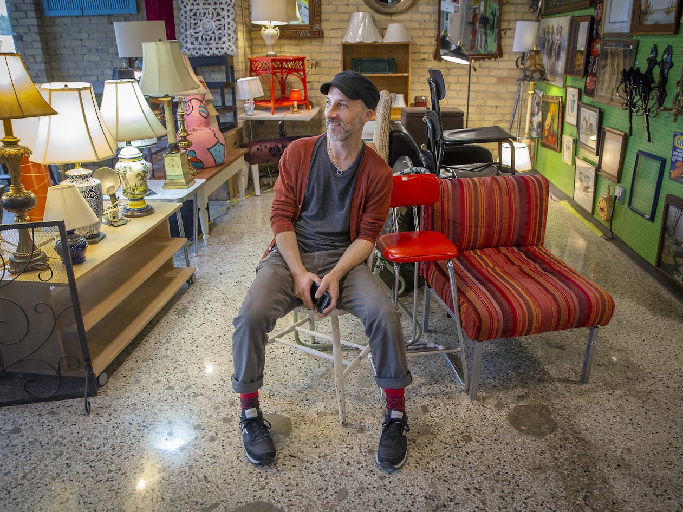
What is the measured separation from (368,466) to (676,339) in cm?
189

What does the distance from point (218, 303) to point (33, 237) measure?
1275 mm

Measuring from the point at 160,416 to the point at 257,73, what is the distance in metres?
4.88

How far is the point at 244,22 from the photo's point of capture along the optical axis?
6224 mm

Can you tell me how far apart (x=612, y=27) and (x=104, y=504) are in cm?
454

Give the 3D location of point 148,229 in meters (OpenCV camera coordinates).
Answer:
(-1.02, -0.14, 2.87)

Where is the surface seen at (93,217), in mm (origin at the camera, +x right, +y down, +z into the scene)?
(-1082, -169, 2380)

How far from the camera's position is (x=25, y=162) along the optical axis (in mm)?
2676

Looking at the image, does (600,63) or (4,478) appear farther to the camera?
(600,63)

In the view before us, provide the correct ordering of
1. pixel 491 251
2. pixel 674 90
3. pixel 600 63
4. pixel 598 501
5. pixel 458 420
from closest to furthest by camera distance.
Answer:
pixel 598 501
pixel 458 420
pixel 491 251
pixel 674 90
pixel 600 63

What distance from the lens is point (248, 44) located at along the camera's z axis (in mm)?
6443

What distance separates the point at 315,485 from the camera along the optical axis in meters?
1.92

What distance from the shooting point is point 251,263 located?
12.7 feet

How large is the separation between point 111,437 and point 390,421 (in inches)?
43.3

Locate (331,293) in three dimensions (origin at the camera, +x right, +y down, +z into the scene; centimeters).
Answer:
(-4, 14, 207)

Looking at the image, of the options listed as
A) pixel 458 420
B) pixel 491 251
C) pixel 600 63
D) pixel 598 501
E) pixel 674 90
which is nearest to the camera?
pixel 598 501

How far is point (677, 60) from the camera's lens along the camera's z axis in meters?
3.29

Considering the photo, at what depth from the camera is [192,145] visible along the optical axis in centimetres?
431

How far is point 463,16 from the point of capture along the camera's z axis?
645 cm

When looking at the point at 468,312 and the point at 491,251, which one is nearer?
the point at 468,312

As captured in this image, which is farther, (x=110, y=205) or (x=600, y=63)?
(x=600, y=63)

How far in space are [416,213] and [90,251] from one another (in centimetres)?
156

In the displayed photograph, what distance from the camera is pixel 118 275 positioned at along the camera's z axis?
2.89 metres
